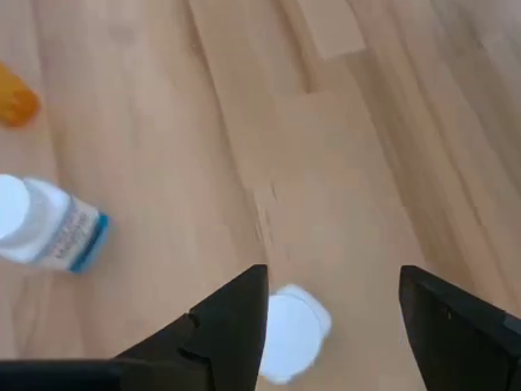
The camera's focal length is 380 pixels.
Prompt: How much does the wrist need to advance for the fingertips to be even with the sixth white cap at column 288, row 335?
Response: around 5 cm

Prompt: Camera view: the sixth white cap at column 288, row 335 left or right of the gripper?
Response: left

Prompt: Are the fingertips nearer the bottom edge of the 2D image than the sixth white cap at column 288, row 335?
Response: no

